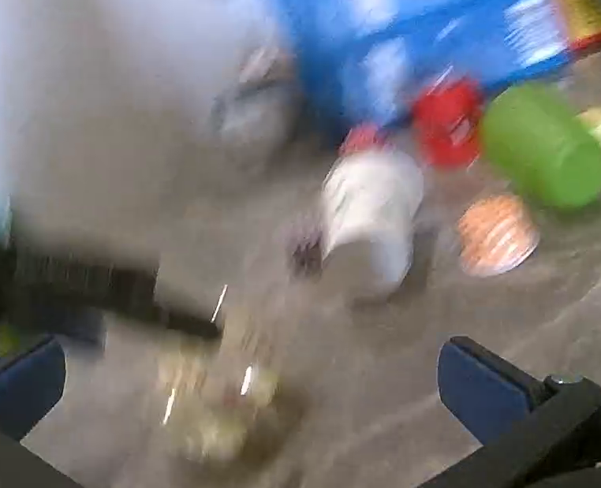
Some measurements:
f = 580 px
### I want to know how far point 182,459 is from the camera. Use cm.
30.5 cm

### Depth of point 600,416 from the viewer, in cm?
8.2 cm

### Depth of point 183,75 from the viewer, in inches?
34.2 in

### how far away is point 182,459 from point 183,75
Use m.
0.690 m

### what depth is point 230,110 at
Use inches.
30.8 in

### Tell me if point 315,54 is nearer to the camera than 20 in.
No

